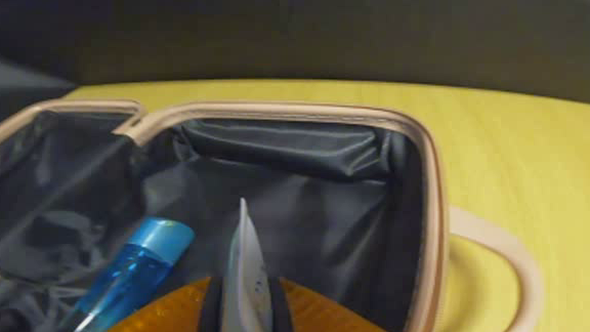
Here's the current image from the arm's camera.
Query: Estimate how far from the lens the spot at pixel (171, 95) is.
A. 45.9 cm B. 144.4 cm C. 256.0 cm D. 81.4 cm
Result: A
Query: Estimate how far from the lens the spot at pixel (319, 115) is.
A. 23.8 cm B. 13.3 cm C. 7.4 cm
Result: A
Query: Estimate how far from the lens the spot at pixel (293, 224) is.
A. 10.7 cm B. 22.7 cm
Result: B
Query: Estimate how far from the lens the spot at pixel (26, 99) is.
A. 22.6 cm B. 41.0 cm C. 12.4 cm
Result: B
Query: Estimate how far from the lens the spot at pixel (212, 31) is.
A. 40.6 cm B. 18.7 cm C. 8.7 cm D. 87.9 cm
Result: A
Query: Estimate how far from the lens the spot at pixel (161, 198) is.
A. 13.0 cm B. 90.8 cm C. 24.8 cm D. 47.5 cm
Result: C
